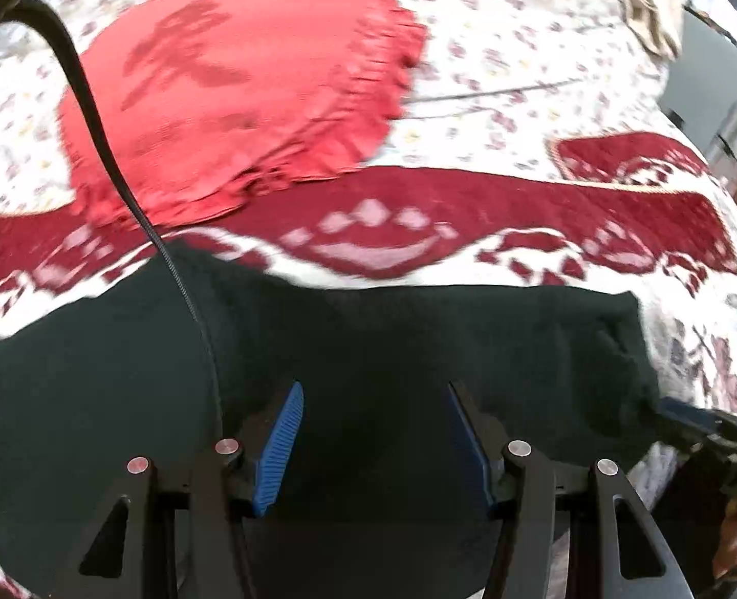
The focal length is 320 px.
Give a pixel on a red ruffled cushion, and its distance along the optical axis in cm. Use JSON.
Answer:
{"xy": [242, 91], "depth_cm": 20.0}

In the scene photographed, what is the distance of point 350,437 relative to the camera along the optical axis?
0.13m

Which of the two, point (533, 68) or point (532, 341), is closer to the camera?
point (532, 341)

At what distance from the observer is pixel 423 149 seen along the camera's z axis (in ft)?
1.21

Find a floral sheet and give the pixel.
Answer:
(529,55)

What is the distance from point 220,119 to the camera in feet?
0.66

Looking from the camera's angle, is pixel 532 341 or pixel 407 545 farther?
pixel 532 341

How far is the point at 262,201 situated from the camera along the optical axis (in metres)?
0.23

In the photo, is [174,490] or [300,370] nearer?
[174,490]

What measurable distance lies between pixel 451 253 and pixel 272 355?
5.40 inches

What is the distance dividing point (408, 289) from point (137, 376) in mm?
150

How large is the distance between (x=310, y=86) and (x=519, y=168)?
0.982ft

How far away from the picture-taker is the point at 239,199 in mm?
218

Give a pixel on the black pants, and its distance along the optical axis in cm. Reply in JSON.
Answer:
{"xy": [375, 347], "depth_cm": 14.7}

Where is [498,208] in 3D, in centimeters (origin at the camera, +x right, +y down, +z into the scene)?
(11.4, -8.1, 25.3)

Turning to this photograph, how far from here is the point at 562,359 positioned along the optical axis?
0.15m

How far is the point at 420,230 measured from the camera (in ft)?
0.72

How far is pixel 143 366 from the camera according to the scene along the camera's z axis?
0.12 metres

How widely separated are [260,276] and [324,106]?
0.17 m

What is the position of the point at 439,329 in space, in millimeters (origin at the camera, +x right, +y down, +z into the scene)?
(37, 15, 159)
